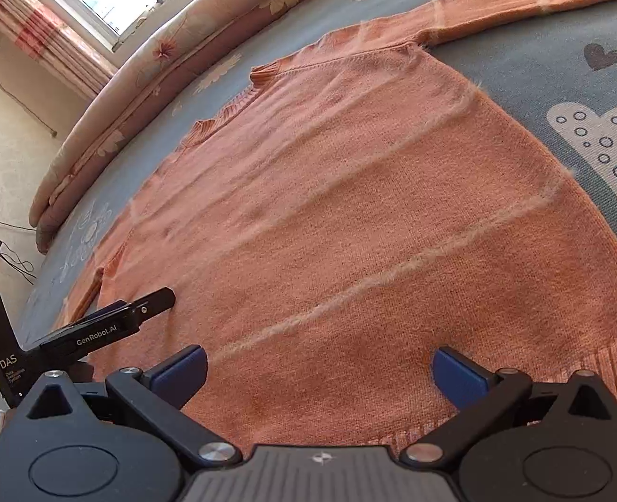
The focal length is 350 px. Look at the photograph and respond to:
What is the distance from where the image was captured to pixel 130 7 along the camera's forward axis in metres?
1.92

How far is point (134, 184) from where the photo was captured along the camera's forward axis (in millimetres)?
634

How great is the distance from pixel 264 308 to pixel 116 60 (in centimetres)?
281.4

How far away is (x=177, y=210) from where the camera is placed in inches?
15.97

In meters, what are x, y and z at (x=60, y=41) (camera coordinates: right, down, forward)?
(-1.818, -1.550, 1.740)

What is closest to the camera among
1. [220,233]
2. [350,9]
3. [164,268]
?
[220,233]

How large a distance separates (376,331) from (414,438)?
2.21 inches

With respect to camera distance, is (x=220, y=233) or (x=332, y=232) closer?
(x=332, y=232)

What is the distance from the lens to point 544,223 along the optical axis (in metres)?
0.14

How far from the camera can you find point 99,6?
184.7 centimetres

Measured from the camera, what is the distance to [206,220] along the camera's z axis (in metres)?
0.34

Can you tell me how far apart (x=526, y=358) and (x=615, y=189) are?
104 millimetres

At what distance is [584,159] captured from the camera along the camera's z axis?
0.15 metres

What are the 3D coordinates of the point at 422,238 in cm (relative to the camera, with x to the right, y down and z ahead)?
(6.0, -0.7, 17.8)

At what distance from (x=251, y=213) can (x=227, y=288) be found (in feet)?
0.23

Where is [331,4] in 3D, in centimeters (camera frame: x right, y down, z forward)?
(4.0, -49.6, 58.2)

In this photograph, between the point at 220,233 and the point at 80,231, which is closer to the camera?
the point at 220,233

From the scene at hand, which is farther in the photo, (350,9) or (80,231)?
(80,231)

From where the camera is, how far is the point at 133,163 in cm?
75.5

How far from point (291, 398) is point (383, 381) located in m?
0.05

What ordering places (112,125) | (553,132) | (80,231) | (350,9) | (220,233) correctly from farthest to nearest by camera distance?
1. (112,125)
2. (80,231)
3. (350,9)
4. (220,233)
5. (553,132)

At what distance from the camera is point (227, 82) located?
0.64 m

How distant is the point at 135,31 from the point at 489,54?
2.69 meters
